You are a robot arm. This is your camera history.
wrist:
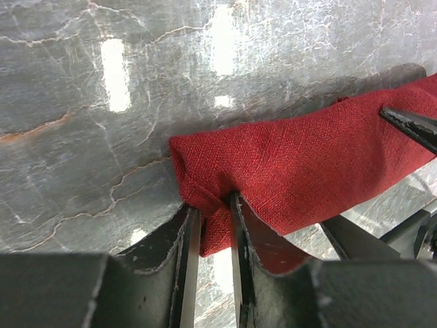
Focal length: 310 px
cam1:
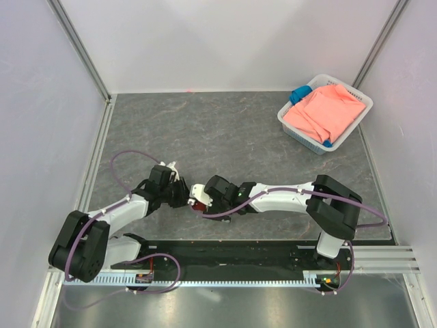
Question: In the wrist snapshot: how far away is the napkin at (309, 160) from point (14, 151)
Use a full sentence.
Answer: Going straight from point (14, 151) to the napkin at (309, 160) covers 12.7 centimetres.

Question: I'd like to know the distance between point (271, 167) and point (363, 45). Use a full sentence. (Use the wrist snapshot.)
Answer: The 3D distance between point (271, 167) and point (363, 45) comes to 10.8 centimetres.

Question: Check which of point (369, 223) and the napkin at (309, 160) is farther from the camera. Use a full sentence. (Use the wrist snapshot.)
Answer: As for point (369, 223) and the napkin at (309, 160), the farther away is point (369, 223).

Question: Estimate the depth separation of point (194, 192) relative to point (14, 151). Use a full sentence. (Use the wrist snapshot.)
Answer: The front-to-back separation from point (14, 151) back to point (194, 192) is 3.0 centimetres.

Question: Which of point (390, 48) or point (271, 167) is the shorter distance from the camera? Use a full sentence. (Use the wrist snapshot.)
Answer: Depth-wise, of point (390, 48) and point (271, 167), the nearer is point (271, 167).

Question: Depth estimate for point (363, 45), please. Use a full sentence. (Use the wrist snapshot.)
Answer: From the lens, point (363, 45) is about 19.0 centimetres away.

